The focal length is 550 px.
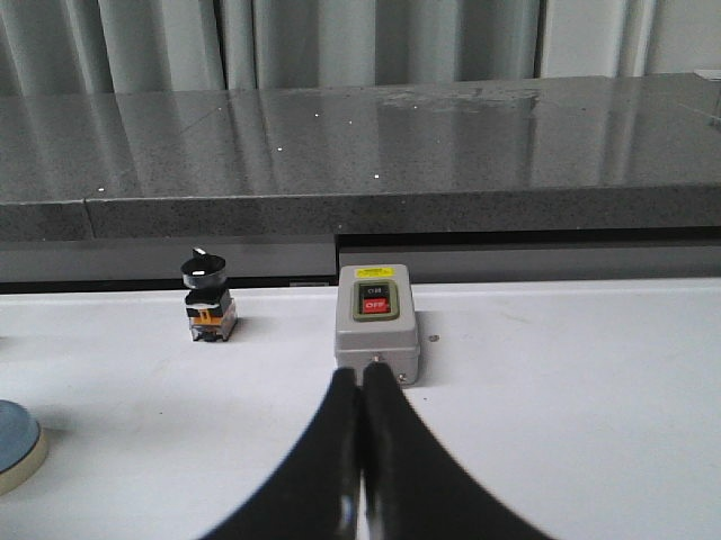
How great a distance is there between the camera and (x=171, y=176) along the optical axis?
0.569 metres

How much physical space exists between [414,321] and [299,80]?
0.851 metres

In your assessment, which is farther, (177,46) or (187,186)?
(177,46)

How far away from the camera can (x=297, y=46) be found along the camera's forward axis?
1089 mm

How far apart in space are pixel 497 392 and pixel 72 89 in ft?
3.590

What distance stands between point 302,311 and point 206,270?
103 mm

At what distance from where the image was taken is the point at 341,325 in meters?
0.390

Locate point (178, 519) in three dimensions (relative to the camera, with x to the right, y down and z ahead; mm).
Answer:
(-99, 145, 310)

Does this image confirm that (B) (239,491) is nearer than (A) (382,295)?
Yes

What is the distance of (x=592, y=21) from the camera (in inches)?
40.71

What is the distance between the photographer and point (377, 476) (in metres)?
0.079

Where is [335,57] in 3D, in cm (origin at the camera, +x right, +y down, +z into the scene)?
(-4.3, -39.6, 110.7)

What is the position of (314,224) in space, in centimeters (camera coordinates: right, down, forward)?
(-3.9, -3.0, 50.9)

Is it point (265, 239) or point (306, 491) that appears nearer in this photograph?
point (306, 491)

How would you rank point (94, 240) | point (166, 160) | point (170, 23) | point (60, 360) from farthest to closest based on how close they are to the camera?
point (170, 23) > point (166, 160) > point (94, 240) > point (60, 360)

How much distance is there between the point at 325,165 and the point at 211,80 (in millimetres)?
599

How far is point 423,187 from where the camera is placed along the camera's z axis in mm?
509

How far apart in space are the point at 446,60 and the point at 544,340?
0.780 m

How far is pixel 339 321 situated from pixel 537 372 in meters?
0.153

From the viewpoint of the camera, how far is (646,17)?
39.79 inches

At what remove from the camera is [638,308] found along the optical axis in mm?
490

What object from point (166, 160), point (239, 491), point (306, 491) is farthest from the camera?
point (166, 160)

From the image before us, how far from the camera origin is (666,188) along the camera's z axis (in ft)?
1.579
